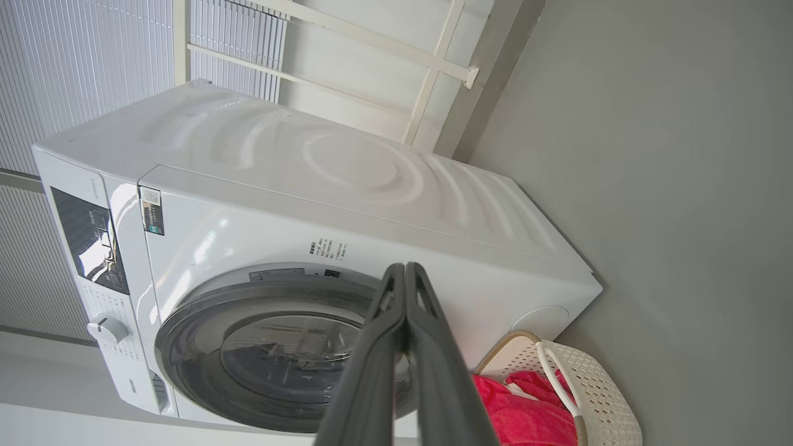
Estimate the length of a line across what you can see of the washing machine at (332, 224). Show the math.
Real size ≈ 80.9 cm
Opposite edges: (89, 321), (476, 168)
Size in pixels = √((476 - 89)² + (321 - 168)²) = 416 px
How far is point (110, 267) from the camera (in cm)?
41.8
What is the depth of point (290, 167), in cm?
48.8
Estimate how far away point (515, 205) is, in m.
0.66
